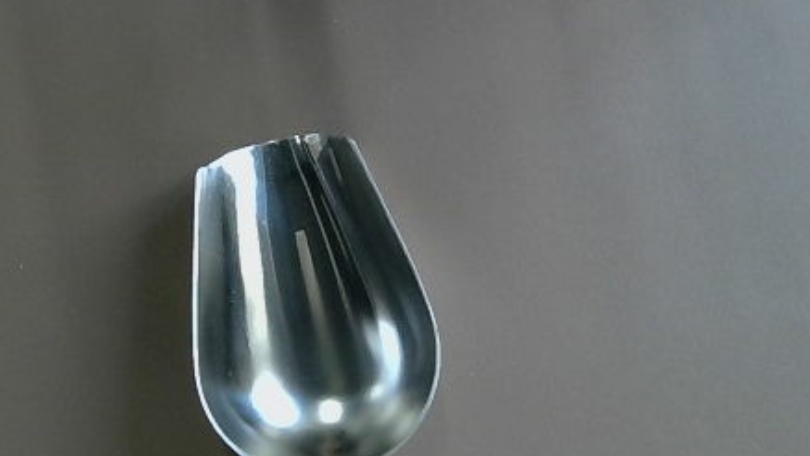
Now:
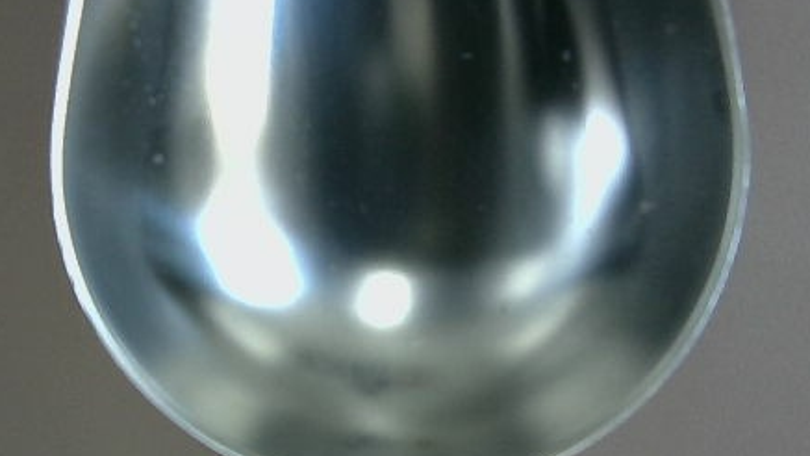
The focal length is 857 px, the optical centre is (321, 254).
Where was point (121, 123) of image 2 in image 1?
moved
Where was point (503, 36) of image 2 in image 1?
moved
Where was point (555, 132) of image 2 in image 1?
moved
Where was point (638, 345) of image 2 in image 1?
moved
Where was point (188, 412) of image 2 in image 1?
moved
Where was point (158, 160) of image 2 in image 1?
moved
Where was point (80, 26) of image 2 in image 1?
moved
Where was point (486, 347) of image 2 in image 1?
moved
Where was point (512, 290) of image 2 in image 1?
moved
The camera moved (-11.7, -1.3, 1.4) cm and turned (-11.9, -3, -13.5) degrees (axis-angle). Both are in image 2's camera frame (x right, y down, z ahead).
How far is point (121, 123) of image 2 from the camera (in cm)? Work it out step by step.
In image 1: it moved, so can't triangulate
Estimated depth ≈ 10.4 cm
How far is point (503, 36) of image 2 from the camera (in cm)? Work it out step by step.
In image 1: it moved, so can't triangulate
Estimated depth ≈ 11.3 cm
